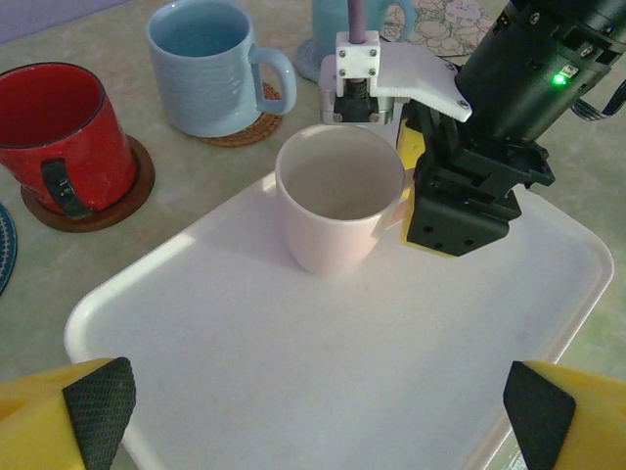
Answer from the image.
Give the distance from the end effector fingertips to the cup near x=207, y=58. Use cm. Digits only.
28.7
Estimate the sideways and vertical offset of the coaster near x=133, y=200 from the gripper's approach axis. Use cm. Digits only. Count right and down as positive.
[-16.2, 6.4]
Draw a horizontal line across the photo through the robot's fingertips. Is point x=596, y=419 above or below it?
below
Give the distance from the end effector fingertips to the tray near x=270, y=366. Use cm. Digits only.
19.2
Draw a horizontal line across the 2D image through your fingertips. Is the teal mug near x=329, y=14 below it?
no
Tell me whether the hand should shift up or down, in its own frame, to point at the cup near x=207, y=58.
up
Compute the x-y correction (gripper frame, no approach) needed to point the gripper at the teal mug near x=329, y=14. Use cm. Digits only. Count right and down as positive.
[0.8, -7.9]
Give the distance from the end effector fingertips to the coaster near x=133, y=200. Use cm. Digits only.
29.1
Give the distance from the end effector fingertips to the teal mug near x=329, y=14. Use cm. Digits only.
37.7
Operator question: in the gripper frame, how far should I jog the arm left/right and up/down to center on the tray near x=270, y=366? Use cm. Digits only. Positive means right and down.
[-3.4, 14.3]
